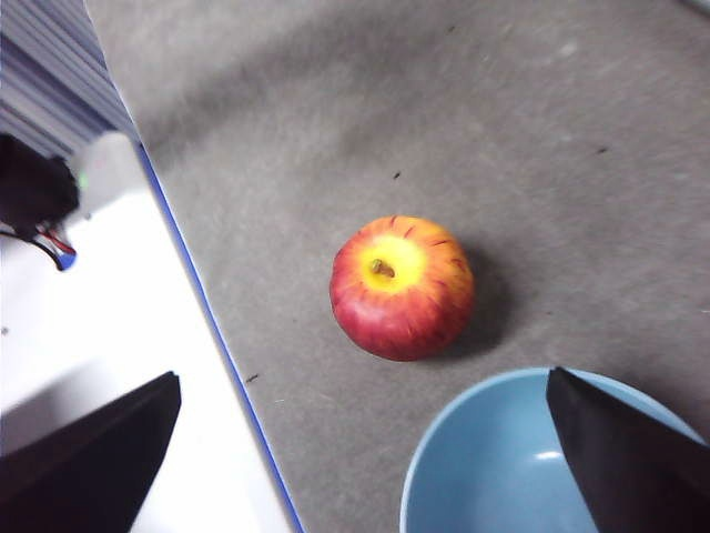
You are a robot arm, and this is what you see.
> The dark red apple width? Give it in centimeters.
About 7.0 centimetres
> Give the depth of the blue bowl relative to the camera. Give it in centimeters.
About 23.4 centimetres
